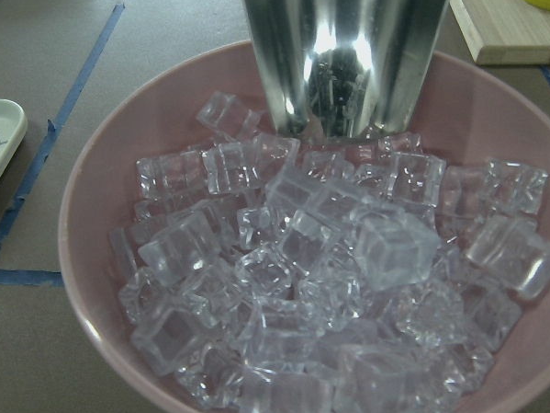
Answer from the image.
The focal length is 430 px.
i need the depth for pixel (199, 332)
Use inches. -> Roughly 7 in from the viewpoint.
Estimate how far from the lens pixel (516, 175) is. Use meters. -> Depth: 0.20 m.
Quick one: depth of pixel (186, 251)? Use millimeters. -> It's 190 mm away.
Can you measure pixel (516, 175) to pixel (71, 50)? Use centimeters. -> About 39 cm.
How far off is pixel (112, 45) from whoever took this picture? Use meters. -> Depth: 0.41 m.
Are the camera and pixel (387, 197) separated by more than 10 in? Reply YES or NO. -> NO
